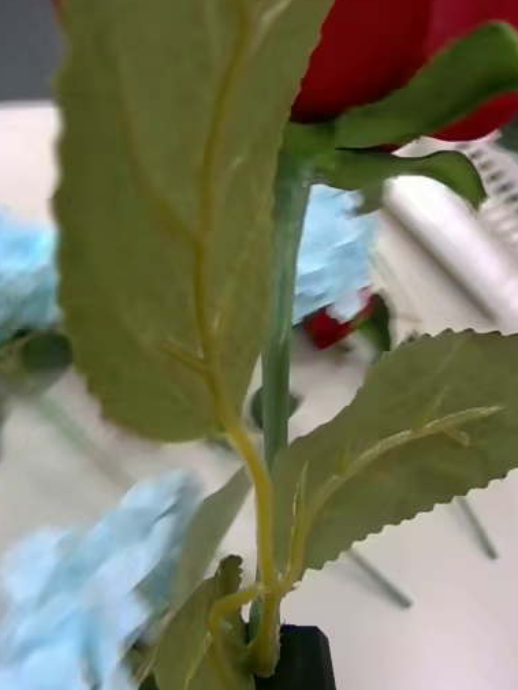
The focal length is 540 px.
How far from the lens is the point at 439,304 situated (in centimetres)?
70.6

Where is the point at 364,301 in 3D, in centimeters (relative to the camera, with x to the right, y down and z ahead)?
(9.6, -3.9, 49.0)

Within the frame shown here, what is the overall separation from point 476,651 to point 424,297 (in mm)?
421

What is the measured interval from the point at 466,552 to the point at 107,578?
366 mm

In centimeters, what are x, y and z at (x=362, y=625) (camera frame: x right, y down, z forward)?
(7.6, 20.5, 37.8)

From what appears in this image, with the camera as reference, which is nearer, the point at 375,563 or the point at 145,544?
the point at 145,544

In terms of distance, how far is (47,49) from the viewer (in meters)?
2.087

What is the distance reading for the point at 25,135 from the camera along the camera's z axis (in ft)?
1.659

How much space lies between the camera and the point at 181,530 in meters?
0.248

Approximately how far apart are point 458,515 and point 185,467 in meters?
0.274

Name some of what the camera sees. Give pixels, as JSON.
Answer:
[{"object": "red flower", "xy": [282, 331]}]

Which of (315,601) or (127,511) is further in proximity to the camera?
(315,601)

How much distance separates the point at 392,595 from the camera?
1.331 ft

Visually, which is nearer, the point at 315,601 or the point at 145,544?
the point at 145,544

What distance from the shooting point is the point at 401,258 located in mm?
726

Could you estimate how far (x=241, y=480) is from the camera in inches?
10.43

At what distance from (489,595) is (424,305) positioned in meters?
0.356

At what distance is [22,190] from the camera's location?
18.27 inches
